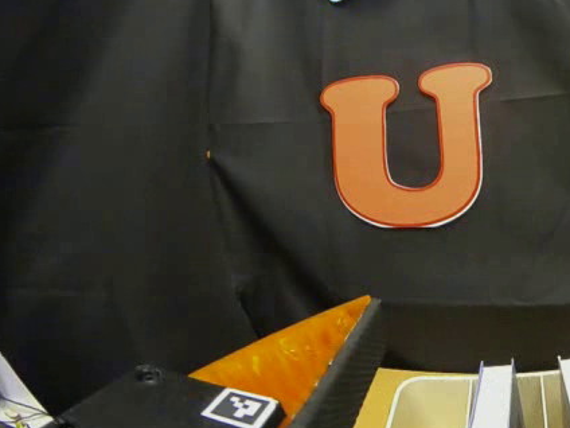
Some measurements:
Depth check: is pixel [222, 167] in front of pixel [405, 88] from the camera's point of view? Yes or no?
no

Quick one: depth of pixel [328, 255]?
about 80.3 centimetres

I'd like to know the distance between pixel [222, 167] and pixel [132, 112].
about 23.5 centimetres

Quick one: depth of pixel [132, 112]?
about 82.4 centimetres

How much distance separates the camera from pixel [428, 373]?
about 72.8 centimetres

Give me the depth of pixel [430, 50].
about 59.9 centimetres

